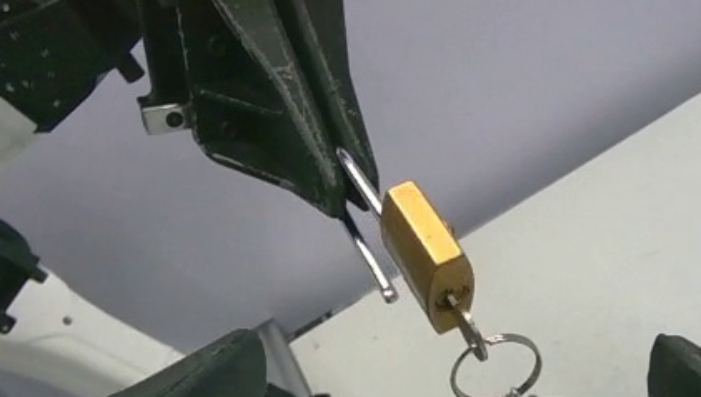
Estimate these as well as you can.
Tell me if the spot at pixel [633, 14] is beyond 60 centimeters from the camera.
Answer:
yes
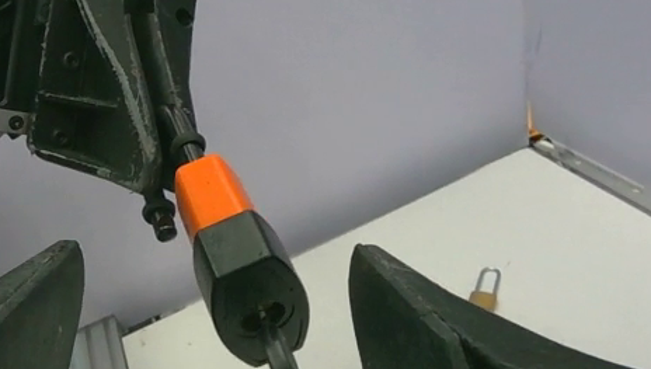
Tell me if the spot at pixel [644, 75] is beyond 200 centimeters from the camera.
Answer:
no
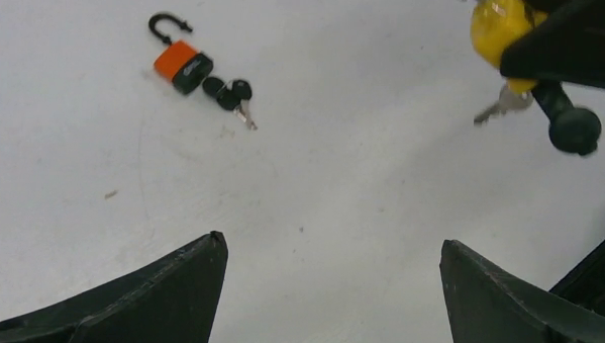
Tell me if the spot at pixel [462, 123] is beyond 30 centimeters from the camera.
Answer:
yes
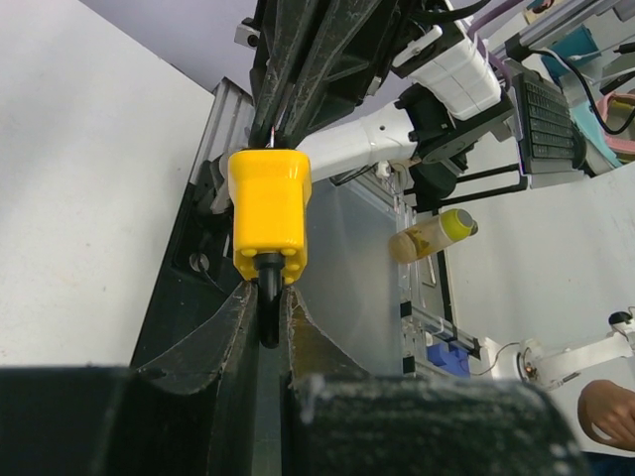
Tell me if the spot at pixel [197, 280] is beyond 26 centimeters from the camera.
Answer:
yes
